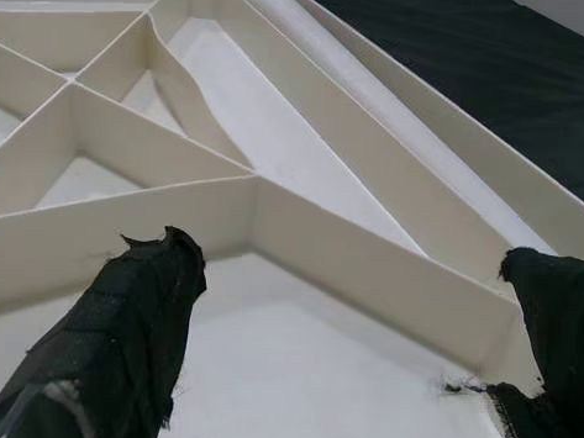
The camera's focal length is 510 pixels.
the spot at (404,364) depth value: 174mm
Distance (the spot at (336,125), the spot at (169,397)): 197mm
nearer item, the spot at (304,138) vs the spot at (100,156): the spot at (100,156)
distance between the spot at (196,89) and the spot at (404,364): 161mm
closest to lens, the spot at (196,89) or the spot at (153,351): the spot at (153,351)
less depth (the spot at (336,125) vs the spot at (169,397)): the spot at (169,397)
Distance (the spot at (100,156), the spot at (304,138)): 102mm
